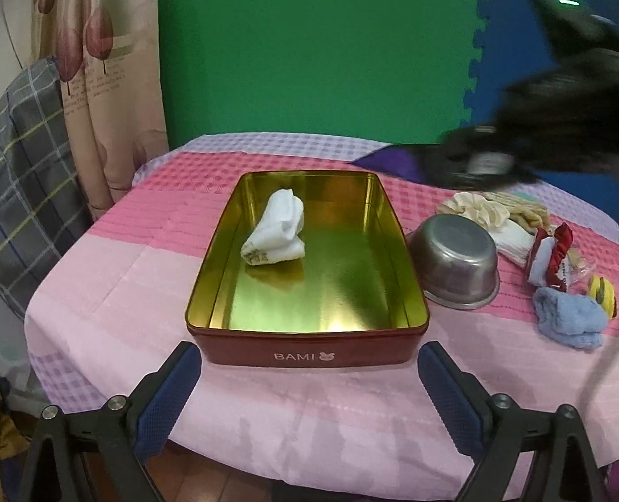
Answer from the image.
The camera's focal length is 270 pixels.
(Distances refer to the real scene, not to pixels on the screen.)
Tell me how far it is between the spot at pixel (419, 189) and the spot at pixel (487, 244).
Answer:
19.0 centimetres
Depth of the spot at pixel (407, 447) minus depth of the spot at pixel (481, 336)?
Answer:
-6.6 centimetres
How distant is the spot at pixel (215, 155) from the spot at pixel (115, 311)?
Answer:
38.9 centimetres
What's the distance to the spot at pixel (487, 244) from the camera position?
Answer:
25.0 centimetres
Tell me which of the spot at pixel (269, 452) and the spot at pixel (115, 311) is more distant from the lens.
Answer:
the spot at pixel (115, 311)
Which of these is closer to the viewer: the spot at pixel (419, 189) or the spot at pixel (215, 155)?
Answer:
the spot at pixel (419, 189)
